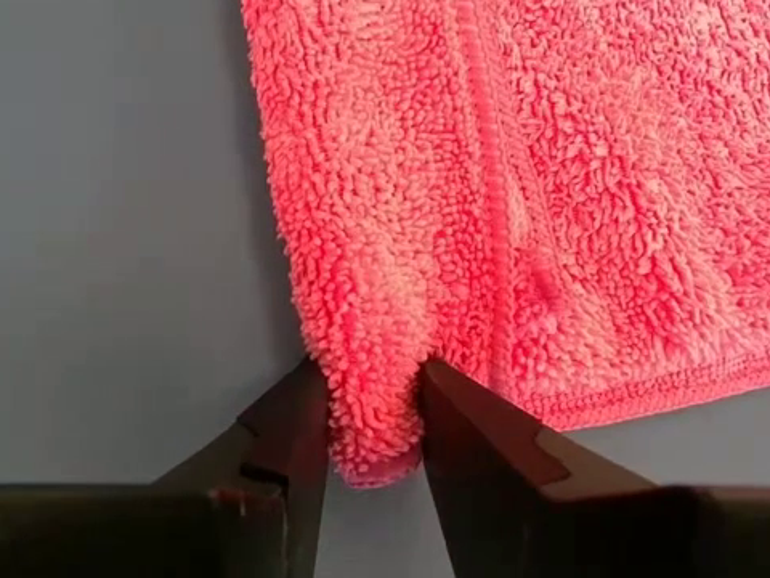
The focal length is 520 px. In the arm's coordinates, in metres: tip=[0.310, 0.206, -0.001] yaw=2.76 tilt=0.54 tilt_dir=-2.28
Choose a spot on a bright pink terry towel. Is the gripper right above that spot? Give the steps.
Bright pink terry towel: at (551, 158)
Where the gripper would land: (368, 379)
Offset right in the picture ≈ 0.043 m
Offset up in the picture ≈ 0.051 m
Picture right, in the arm's axes = (cos(yaw), sin(yaw)) = (cos(2.76), sin(2.76)) = (-0.928, 0.372)
Picture up, in the arm's axes = (-sin(yaw), cos(yaw)) = (-0.372, -0.928)
Move = offset right * picture right + offset up * picture up = 0.043 * (-0.928, 0.372) + 0.051 * (-0.372, -0.928) = (-0.059, -0.031) m
New position = tip + move = (0.310, 0.206) + (-0.059, -0.031) = (0.251, 0.175) m
Length of the move = sqrt((-0.059)^2 + (-0.031)^2) = 0.067 m
Lined up (within 0.02 m)? 0.067 >= 0.02, so no
